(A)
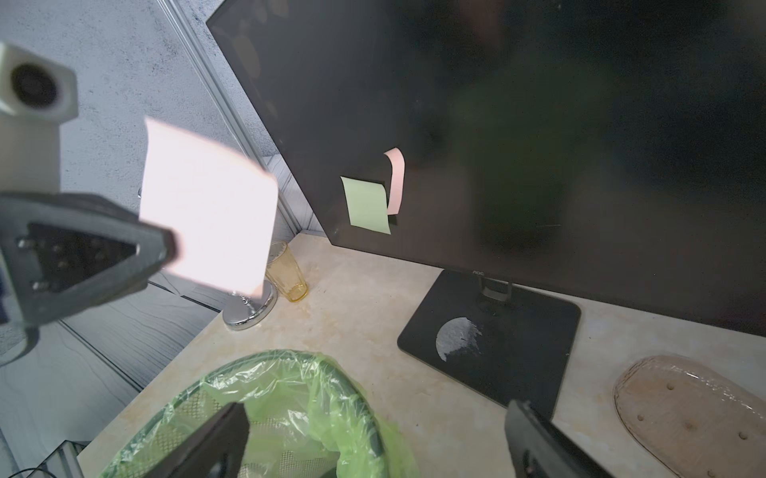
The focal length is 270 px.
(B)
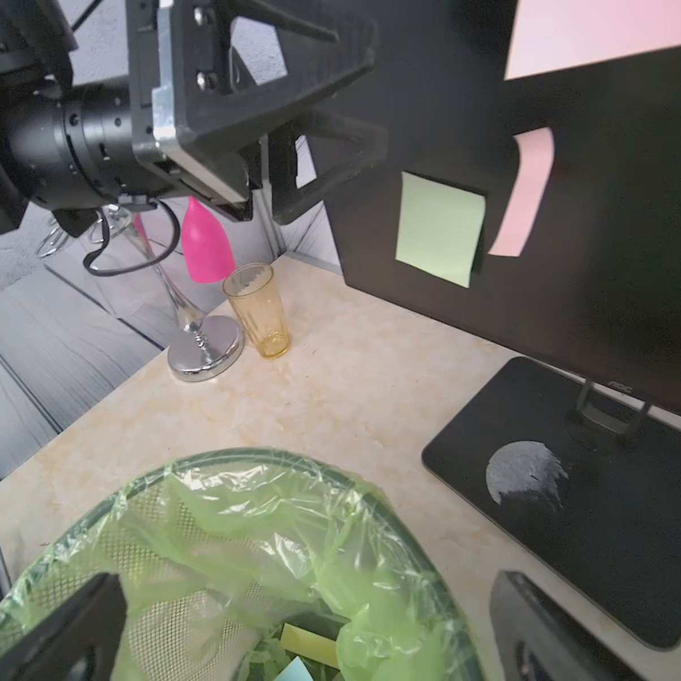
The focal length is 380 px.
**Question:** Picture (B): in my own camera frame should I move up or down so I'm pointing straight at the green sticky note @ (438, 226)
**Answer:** up

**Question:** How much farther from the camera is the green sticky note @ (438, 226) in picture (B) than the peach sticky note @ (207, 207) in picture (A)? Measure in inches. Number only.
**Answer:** 6.6

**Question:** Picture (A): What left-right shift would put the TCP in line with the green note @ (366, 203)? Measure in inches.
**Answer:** 0.8 to the left

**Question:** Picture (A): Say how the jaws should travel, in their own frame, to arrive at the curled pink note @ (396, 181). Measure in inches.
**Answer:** 0.7 to the right, 0.4 up, 10.3 forward

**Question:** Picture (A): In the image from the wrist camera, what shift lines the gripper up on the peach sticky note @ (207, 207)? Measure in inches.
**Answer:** 3.6 to the left, 1.7 up

